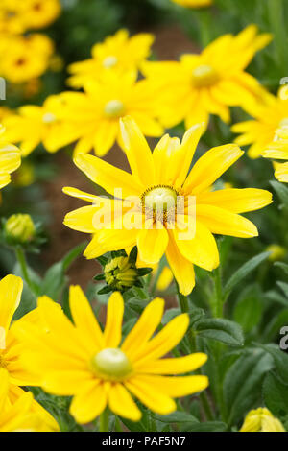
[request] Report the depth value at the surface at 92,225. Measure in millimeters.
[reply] 491 millimetres
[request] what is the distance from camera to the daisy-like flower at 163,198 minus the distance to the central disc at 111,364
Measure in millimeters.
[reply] 68 millimetres
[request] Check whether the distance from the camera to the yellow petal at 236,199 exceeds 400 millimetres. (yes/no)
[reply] yes
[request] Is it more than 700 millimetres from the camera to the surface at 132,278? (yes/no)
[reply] no
